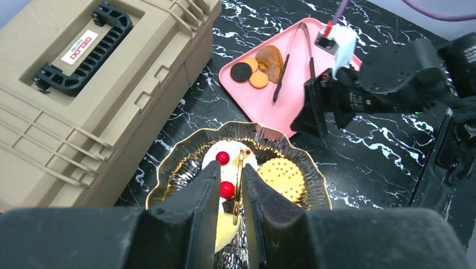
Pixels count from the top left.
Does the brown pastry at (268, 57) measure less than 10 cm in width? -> Yes.
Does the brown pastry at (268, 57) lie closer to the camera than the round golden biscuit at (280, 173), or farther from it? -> Farther.
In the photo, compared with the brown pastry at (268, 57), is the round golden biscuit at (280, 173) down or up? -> Down.
